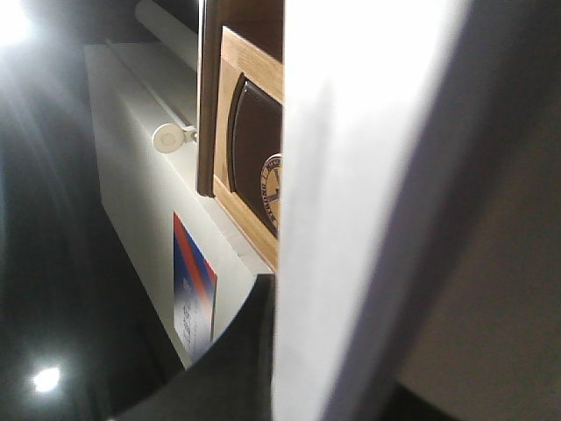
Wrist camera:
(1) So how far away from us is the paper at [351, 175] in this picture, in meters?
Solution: 0.053m
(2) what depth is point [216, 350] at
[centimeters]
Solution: 7.9cm
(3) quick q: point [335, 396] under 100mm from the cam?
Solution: yes
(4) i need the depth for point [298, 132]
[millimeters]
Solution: 64mm
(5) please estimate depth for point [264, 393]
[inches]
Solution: 2.5in
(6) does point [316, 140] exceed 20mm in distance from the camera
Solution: yes
